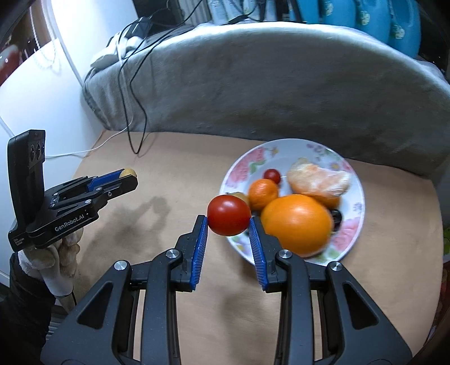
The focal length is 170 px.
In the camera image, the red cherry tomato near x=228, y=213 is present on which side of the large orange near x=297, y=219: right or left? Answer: Left
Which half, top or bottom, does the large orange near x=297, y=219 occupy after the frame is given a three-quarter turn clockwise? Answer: Top
